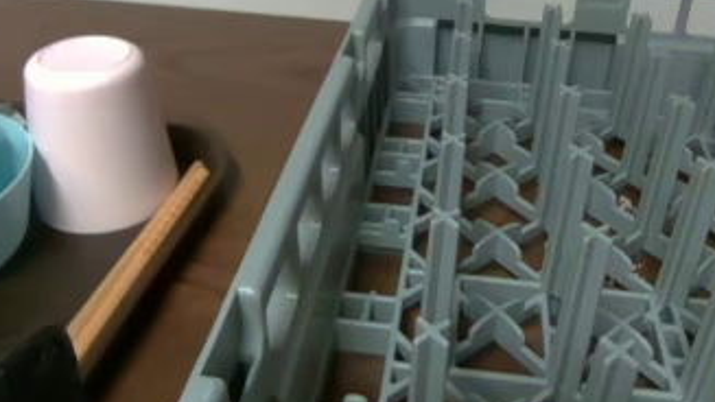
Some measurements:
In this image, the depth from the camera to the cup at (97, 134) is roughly 33.8 centimeters.
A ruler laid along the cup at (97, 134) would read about 10.0 centimeters.
